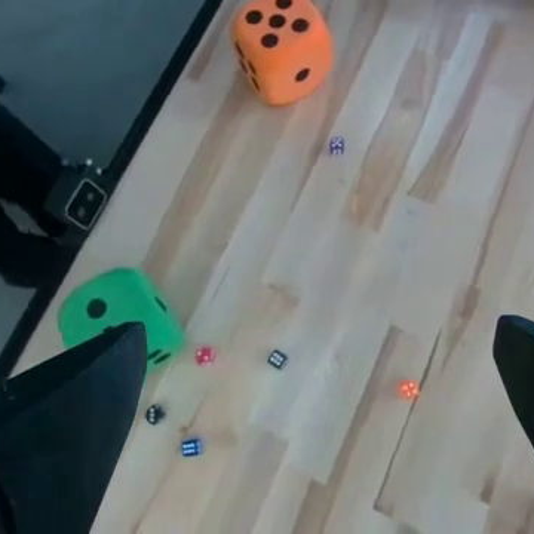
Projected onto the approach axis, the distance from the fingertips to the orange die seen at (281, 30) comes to 41 centimeters.
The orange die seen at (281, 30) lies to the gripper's left.
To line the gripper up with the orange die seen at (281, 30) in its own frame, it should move 2 centimeters left and 10 centimeters up.
